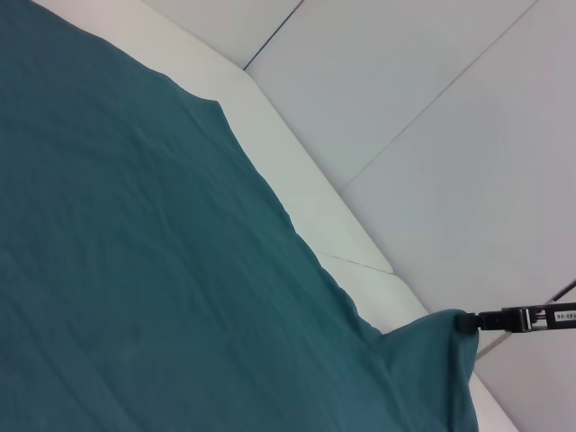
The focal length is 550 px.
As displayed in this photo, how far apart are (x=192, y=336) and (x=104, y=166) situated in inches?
6.81

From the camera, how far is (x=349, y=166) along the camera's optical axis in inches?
40.26

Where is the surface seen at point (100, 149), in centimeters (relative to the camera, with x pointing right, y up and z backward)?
(-15.8, 6.1, -48.0)

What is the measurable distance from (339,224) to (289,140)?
229 mm

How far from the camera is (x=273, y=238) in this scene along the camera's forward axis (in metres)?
0.617

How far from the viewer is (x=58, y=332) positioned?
298mm

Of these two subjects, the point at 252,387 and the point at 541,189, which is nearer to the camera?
the point at 252,387

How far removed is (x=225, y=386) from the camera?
0.371 m

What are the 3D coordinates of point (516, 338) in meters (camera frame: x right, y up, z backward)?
(0.344, -0.175, -0.812)

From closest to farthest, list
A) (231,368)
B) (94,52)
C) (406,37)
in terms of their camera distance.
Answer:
1. (231,368)
2. (94,52)
3. (406,37)

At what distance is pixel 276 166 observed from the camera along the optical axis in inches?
33.47

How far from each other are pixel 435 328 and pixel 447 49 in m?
0.537

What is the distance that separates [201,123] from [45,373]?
1.589ft

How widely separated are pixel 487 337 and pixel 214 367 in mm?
587

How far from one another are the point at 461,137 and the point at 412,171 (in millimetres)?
96

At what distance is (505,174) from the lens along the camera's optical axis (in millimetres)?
859

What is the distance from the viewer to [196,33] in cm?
105.0

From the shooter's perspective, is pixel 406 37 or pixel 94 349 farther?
pixel 406 37

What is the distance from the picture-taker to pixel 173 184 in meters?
0.534

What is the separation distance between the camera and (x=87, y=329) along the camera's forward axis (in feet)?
1.036

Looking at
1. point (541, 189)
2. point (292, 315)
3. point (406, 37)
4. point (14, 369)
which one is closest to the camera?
point (14, 369)

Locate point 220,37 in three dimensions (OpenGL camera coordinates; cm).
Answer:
(-11.9, 35.9, -108.5)

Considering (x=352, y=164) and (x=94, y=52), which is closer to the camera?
(x=94, y=52)
